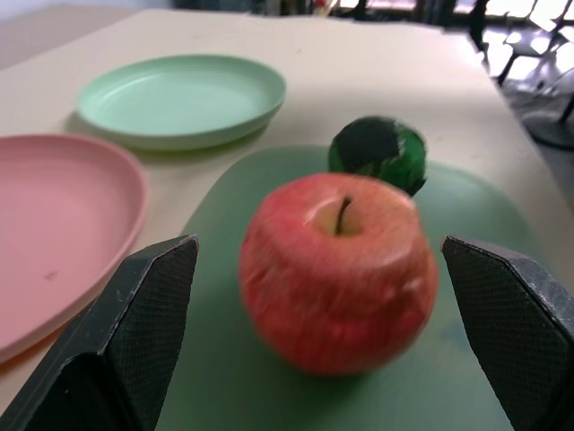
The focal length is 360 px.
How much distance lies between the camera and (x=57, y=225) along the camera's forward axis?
0.697ft

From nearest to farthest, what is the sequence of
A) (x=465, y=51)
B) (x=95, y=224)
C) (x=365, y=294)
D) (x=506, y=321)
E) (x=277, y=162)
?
(x=506, y=321), (x=365, y=294), (x=95, y=224), (x=277, y=162), (x=465, y=51)

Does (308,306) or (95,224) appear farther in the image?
(95,224)

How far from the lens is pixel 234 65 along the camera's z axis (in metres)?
0.397

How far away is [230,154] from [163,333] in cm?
22.0

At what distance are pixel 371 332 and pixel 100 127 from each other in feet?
0.861

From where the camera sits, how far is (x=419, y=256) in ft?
0.369

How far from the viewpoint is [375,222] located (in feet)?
0.396

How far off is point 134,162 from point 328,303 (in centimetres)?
17.8

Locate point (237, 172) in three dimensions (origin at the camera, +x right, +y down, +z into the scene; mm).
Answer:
(-36, -33, 260)

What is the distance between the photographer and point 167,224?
0.715 feet

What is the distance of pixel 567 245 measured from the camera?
21.1 cm

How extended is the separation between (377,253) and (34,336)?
14.1 centimetres

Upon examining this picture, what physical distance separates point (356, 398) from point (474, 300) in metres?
0.075

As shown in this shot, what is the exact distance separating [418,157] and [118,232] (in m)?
0.176

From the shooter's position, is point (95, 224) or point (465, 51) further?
point (465, 51)

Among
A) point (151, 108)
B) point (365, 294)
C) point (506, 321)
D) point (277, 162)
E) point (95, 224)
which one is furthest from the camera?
point (151, 108)

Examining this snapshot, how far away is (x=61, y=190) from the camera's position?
0.772 feet

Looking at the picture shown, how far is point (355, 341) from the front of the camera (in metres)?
0.108

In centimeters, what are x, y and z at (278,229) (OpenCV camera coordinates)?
(-0.3, 0.4, 11.8)

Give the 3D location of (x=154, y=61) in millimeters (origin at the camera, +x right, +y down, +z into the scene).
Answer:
(-146, -174, 389)

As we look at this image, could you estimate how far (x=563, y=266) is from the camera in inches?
7.77

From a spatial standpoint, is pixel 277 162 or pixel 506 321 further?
pixel 277 162
